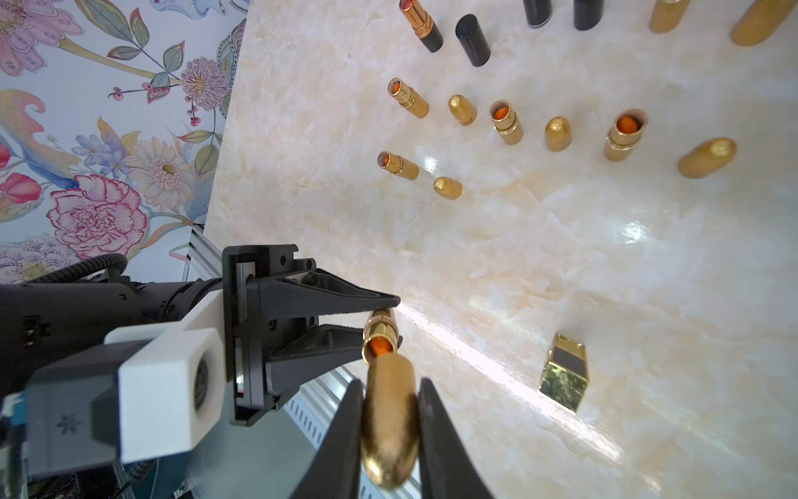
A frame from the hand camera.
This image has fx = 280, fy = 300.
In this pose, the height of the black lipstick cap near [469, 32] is 4.8 centimetres.
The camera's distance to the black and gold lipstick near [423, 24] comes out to 27.7 centimetres.
